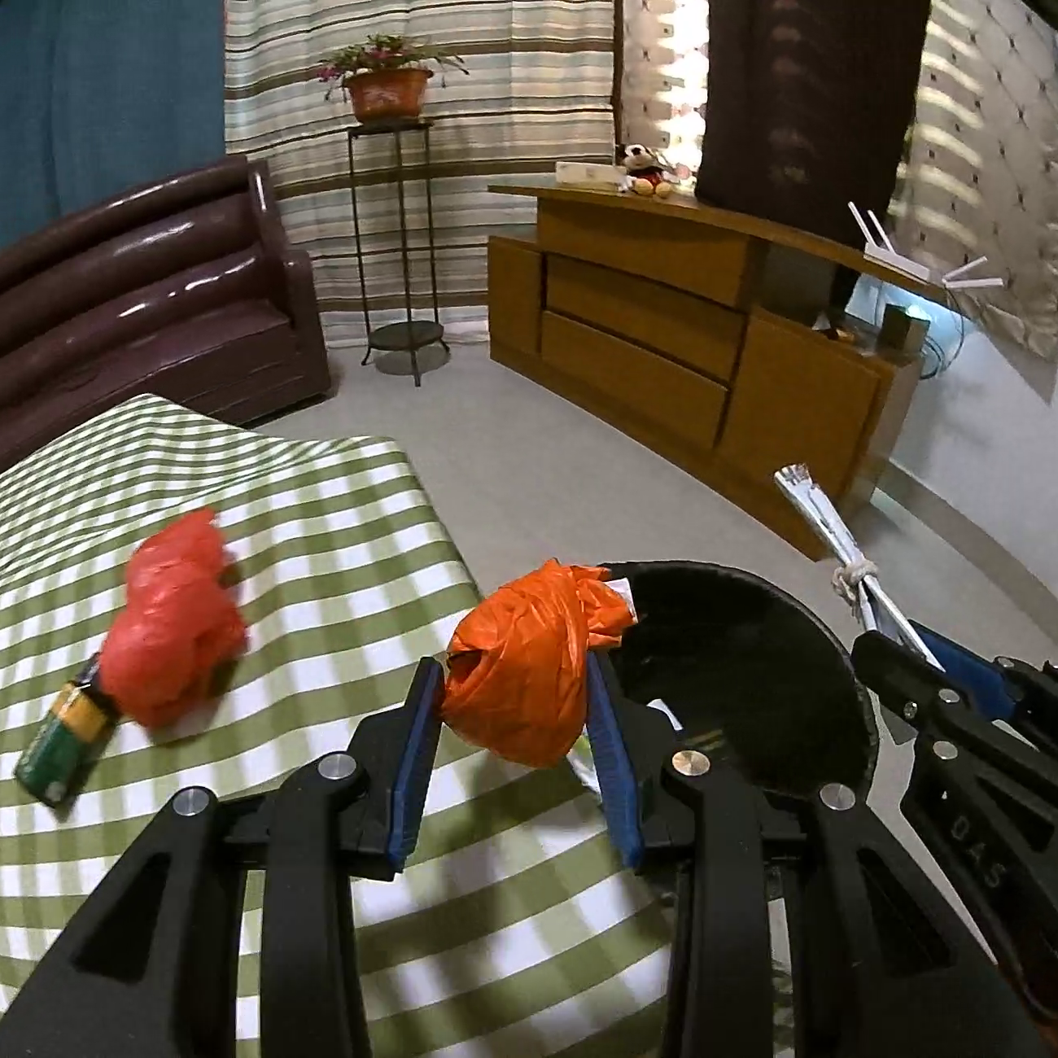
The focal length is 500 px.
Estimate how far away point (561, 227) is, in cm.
115.5
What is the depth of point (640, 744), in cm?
8.3
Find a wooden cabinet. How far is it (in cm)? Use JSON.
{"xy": [676, 325], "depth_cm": 105.9}
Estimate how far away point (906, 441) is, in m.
1.116
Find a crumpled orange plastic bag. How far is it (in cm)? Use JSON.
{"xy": [534, 667], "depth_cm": 10.1}
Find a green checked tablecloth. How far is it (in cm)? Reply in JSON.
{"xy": [277, 521], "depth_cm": 23.3}
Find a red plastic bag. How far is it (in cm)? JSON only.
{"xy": [176, 618], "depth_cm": 14.9}
